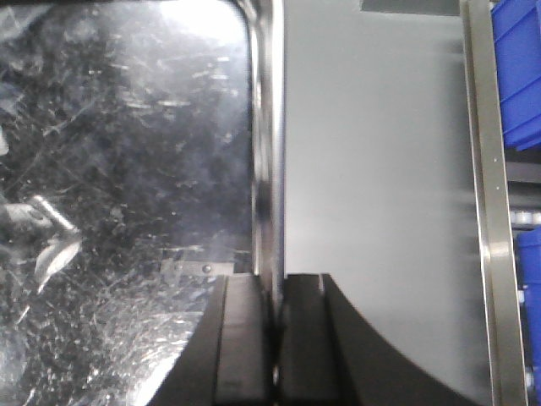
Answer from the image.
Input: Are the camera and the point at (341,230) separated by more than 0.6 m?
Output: Yes.
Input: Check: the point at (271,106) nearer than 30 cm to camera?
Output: Yes.
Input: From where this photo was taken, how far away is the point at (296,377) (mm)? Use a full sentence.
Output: The camera is separated from the point at (296,377) by 80 mm.
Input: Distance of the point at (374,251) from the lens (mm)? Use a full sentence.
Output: The camera sees the point at (374,251) at a depth of 1182 mm.
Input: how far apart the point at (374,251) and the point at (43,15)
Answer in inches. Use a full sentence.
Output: The Euclidean distance from the point at (374,251) to the point at (43,15) measures 43.2 in.
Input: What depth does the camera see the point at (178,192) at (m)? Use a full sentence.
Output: The camera sees the point at (178,192) at a depth of 0.195 m.
